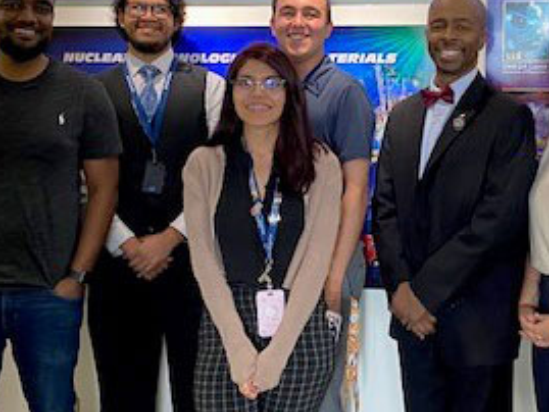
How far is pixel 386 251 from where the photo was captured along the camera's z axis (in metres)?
2.79

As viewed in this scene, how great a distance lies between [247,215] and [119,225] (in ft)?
1.88

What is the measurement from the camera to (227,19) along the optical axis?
3478 millimetres

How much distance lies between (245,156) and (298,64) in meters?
0.59

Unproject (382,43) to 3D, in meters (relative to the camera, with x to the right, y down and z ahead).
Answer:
(0.39, -0.58, 3.34)

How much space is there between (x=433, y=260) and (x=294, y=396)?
54 cm

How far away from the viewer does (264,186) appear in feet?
8.21

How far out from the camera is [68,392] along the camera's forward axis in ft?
9.10

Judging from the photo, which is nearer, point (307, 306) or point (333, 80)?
point (307, 306)

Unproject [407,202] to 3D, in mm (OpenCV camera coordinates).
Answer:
(390, -9, 2731)

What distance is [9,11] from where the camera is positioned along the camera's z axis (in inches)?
104

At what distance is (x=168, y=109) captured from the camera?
2992mm

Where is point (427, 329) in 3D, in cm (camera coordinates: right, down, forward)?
(44, 35, 265)

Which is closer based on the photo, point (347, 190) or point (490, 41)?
point (347, 190)

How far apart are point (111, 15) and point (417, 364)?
1.79m

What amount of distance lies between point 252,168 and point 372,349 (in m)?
1.21

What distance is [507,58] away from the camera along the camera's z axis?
328 cm

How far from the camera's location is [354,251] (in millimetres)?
2760

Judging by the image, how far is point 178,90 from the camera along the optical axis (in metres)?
3.02

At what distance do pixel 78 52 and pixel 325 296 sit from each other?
1.55 metres
